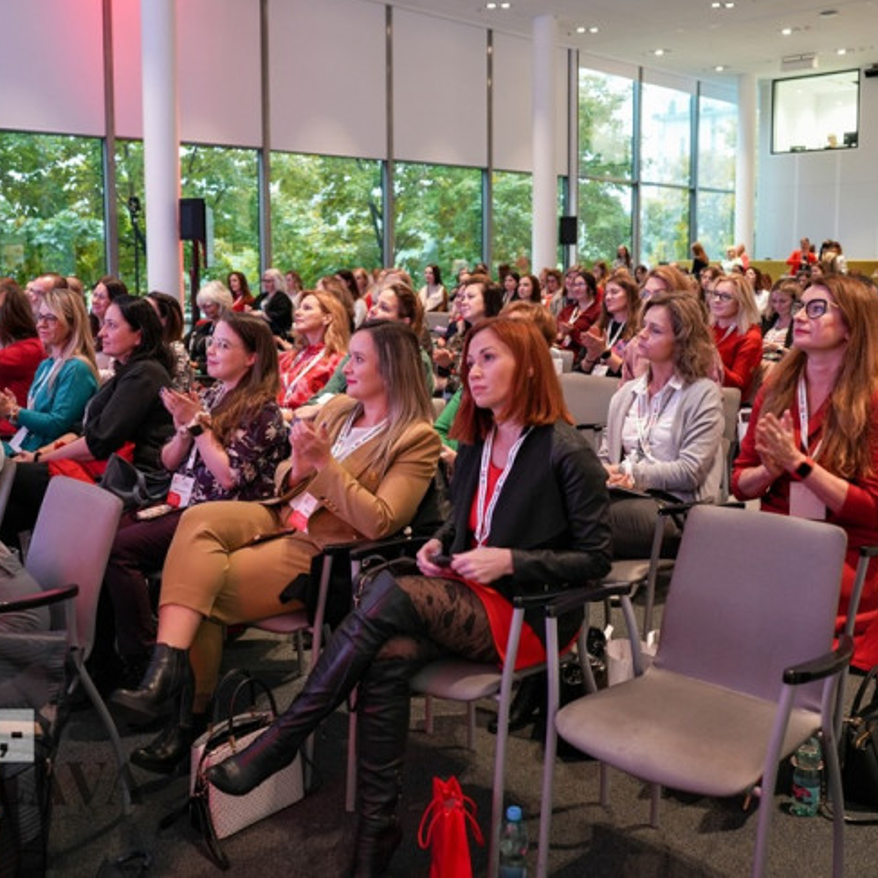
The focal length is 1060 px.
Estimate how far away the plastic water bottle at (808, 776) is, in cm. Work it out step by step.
Endpoints: (809, 737), (806, 816)
Physical size ≈ 20.5 cm
Size in pixels = √((809 − 806)² + (816 − 737)²) = 79 px
Distance from the camera = focal length × physical size ÷ size in pixels = 1060 × 20.5 ÷ 79 = 275.1 cm
